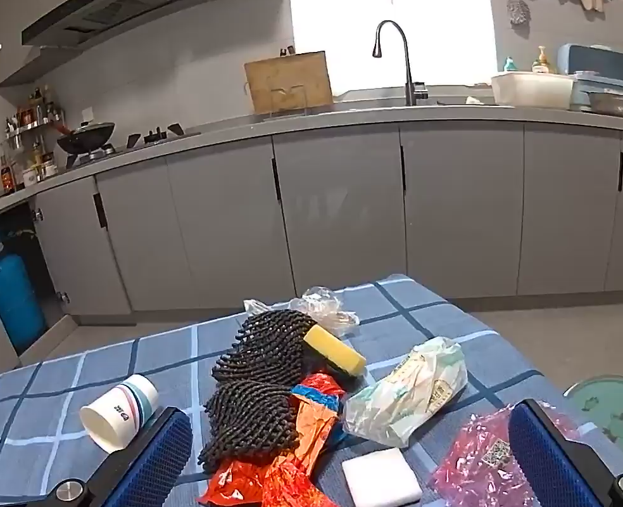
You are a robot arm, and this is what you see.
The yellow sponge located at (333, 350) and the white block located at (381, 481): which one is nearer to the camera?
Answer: white block
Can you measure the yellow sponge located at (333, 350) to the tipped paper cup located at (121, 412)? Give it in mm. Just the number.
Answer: 255
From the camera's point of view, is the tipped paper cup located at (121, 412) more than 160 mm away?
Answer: Yes
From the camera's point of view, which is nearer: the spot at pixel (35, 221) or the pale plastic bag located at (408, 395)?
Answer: pale plastic bag located at (408, 395)
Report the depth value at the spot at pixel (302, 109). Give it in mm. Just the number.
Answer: 1657
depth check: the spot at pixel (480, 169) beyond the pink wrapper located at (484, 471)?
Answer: Yes
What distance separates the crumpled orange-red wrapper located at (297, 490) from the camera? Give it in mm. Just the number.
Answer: 279
